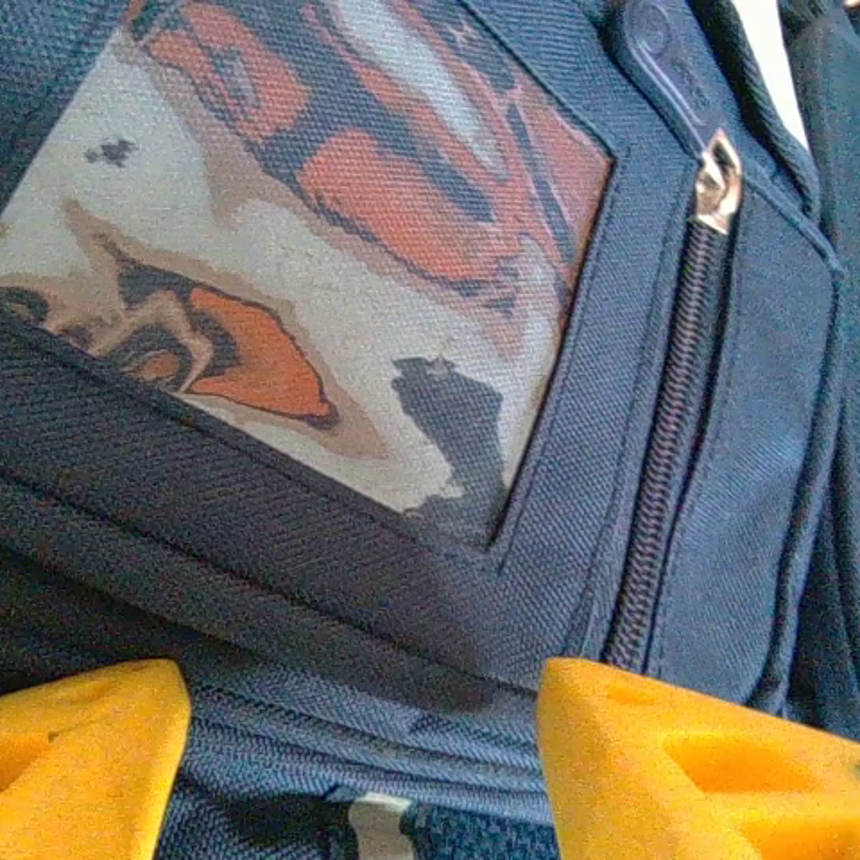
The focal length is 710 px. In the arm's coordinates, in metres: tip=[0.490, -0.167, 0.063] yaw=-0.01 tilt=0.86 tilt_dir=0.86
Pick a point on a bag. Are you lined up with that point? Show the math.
Bag: at (366, 590)
Spot straight below the gripper: (337, 688)
Error right in the image ~ 0.004 m
Error up in the image ~ 0.013 m
Image right, in the arm's axes = (cos(yaw), sin(yaw)) = (cos(-0.01), sin(-0.01)) = (1.000, -0.010)
Image up, in the arm's axes = (-sin(yaw), cos(yaw)) = (0.010, 1.000)
Move = error right * image right + error up * image up = 0.004 * (1.000, -0.010) + 0.013 * (0.010, 1.000) = (0.004, 0.013) m
New position = tip + move = (0.490, -0.167) + (0.004, 0.013) = (0.494, -0.154) m
Distance to move = sqrt(0.004**2 + 0.013**2) = 0.014 m
Lined up (within 0.02 m)? 0.014 < 0.02, so yes
